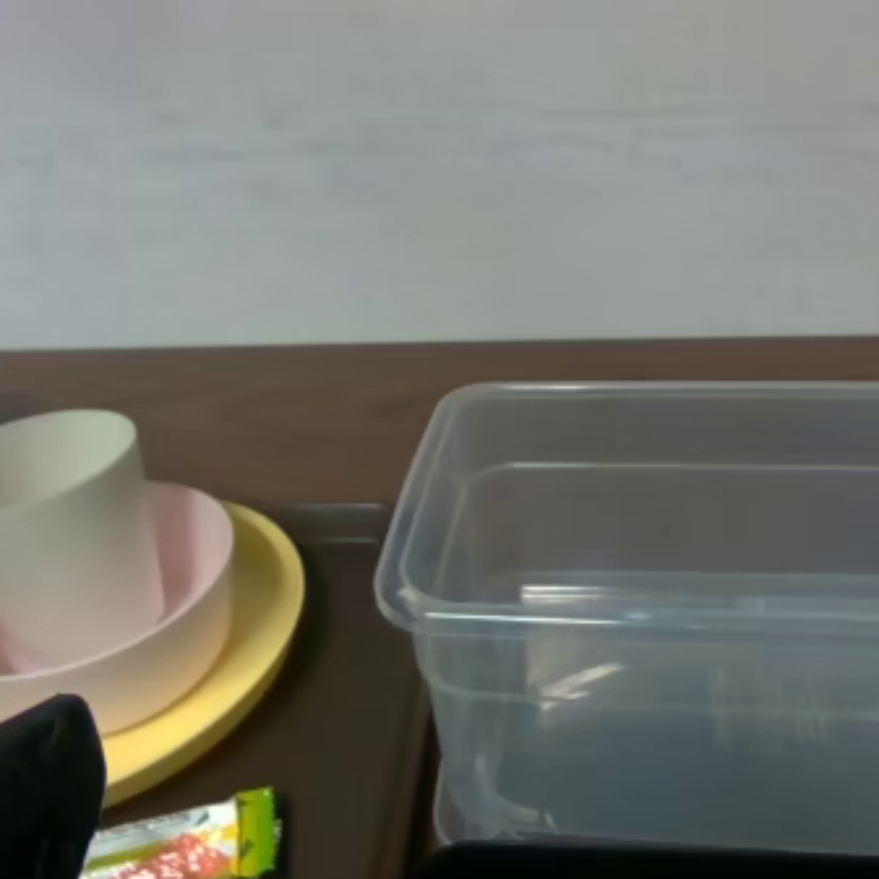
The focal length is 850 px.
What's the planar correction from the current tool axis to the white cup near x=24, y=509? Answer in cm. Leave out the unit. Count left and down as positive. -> [16.4, 6.0]
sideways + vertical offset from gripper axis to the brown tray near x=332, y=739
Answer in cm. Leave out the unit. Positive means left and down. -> [6.4, 14.6]
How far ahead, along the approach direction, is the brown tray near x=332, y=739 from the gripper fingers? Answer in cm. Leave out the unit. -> 16.5
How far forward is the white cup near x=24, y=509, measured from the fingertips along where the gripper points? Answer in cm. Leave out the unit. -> 18.0
